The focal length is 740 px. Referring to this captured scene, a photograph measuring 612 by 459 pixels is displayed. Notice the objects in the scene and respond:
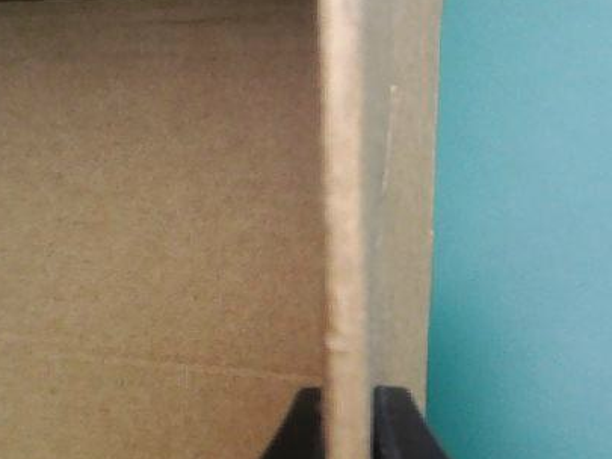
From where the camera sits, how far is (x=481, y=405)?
0.329 m

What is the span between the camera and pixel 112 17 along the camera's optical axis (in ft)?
0.516

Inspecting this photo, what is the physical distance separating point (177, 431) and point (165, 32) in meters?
0.086

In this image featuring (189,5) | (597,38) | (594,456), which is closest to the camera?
(189,5)

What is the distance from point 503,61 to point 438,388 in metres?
0.169

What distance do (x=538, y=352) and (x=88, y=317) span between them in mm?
225

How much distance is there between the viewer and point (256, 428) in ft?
0.551

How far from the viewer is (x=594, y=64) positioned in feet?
1.194

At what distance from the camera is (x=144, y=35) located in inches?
6.19

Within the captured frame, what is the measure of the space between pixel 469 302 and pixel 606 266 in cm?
6.4

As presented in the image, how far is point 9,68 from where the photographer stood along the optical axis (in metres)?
0.161

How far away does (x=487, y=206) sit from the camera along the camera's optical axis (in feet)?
1.170

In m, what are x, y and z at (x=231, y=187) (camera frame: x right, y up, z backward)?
(-0.016, 0.009, -0.160)

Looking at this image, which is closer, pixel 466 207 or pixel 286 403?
pixel 286 403

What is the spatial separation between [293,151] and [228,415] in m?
0.060

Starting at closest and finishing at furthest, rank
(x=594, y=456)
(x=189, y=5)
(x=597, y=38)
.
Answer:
(x=189, y=5) < (x=594, y=456) < (x=597, y=38)

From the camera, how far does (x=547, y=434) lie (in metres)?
0.317

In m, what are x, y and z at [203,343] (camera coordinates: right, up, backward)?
(-0.022, -0.025, -0.165)

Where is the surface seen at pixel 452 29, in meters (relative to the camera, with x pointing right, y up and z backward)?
(0.077, 0.105, -0.393)

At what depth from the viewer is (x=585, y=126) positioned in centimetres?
35.5

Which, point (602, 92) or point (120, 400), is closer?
point (120, 400)

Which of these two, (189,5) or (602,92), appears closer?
(189,5)

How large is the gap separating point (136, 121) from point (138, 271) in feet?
0.105
